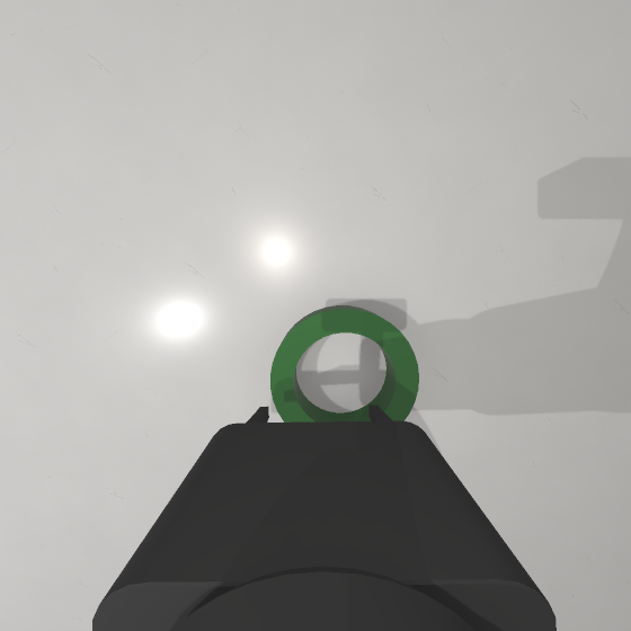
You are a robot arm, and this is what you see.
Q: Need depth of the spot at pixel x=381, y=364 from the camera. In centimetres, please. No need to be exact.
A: 20
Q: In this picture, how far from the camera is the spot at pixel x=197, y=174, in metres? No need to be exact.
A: 0.18
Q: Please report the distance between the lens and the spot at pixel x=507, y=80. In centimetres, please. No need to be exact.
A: 17
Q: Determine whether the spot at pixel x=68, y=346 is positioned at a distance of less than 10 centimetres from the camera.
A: no
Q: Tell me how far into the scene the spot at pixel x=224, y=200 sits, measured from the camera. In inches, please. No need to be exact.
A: 7
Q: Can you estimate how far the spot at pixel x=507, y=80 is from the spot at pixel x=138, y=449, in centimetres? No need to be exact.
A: 41
